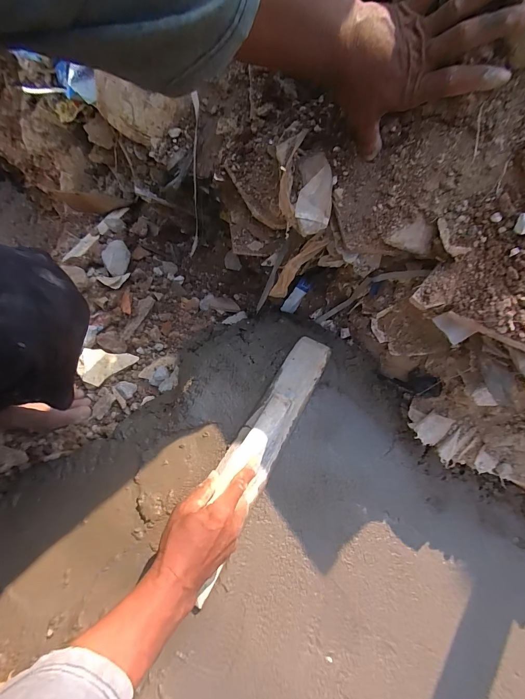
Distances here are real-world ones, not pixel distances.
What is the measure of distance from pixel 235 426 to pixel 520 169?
446mm

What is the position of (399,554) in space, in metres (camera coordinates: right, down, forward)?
(0.184, 0.274, 0.426)

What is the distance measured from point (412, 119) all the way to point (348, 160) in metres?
0.07

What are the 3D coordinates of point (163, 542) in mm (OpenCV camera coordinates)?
(-108, 210, 347)

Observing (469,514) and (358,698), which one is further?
(469,514)

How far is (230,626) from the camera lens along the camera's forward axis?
1.318ft

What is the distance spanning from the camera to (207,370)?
50.9cm

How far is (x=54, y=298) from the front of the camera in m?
0.27

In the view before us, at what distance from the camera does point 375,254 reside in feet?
1.28

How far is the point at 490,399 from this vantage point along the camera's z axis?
1.204 ft

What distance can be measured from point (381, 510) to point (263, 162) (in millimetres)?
498

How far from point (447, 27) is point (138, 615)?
59.5cm

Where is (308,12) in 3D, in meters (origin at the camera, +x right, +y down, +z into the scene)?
(0.034, -0.248, 0.234)

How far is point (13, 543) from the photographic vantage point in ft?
1.42

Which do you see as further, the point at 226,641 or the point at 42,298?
the point at 226,641

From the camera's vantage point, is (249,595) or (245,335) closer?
(249,595)

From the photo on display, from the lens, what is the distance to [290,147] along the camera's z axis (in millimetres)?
384

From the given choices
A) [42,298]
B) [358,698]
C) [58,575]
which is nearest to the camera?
[42,298]

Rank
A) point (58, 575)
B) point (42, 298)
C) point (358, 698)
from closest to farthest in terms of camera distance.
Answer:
point (42, 298), point (358, 698), point (58, 575)

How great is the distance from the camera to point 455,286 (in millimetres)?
337

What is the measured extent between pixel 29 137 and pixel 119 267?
0.46 m

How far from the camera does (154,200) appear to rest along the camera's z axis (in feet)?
1.92

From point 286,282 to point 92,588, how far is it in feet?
1.60
